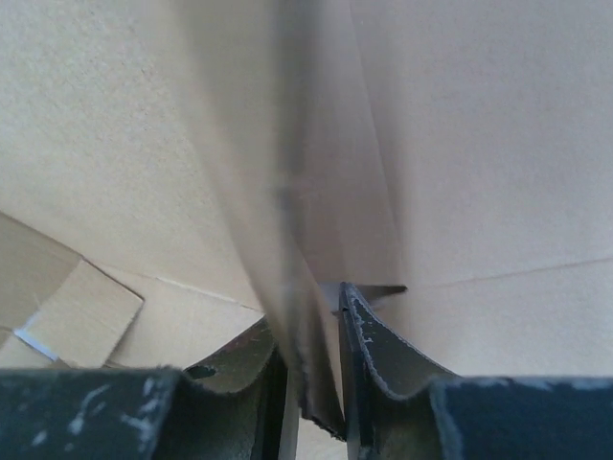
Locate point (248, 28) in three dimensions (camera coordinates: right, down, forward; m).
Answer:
(-0.025, -0.089, 0.184)

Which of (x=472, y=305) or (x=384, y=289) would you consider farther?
(x=384, y=289)

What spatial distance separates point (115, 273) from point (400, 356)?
226mm

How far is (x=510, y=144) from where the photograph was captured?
0.540 ft

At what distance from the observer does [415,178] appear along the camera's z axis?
0.18 meters

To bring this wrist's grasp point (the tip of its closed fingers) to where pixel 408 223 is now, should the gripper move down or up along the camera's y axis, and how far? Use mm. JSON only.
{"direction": "up", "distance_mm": 24}

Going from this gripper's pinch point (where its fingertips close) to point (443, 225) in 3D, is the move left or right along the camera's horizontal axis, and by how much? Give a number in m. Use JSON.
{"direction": "right", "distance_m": 0.056}

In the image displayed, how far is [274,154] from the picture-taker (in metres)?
0.20

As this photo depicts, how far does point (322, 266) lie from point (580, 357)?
0.12 meters

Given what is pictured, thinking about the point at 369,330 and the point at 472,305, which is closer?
the point at 369,330

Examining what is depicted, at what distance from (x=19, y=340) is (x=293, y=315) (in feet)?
0.80

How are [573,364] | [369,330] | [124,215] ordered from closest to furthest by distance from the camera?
[369,330]
[573,364]
[124,215]

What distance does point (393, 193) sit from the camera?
18.7 cm

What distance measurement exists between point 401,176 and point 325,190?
3.7cm

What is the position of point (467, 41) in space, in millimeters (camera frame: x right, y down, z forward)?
(69, -80, 171)

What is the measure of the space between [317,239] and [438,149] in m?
0.07

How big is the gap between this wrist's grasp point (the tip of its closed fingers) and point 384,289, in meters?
0.06

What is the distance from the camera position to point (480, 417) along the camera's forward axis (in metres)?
0.03

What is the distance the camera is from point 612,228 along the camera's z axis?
0.15 metres

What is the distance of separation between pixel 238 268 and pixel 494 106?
0.481 feet

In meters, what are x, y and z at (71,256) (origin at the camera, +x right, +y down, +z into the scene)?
(-0.147, 0.017, 0.267)

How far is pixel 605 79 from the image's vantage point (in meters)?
0.15

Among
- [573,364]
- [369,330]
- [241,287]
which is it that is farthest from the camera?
[241,287]

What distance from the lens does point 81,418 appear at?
0.105 feet

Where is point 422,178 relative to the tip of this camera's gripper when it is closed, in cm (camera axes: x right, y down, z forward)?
(4.6, -4.4, 3.2)

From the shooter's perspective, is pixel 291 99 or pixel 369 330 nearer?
pixel 369 330

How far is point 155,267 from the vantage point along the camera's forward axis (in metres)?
0.24
